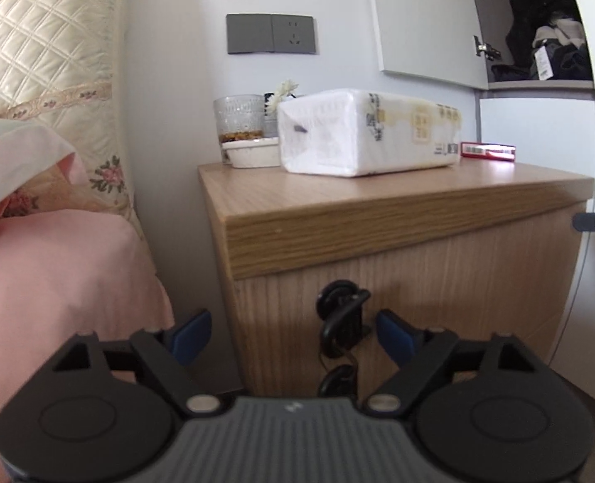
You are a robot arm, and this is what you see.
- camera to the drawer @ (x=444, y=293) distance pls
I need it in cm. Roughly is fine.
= 17
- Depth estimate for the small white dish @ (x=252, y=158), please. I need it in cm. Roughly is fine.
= 31
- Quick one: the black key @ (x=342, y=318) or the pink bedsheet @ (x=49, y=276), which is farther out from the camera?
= pink bedsheet
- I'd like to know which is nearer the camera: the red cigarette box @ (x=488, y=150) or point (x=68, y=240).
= point (x=68, y=240)
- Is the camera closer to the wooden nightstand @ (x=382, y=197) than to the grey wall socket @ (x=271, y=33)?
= Yes
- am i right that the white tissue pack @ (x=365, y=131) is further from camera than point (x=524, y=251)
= No
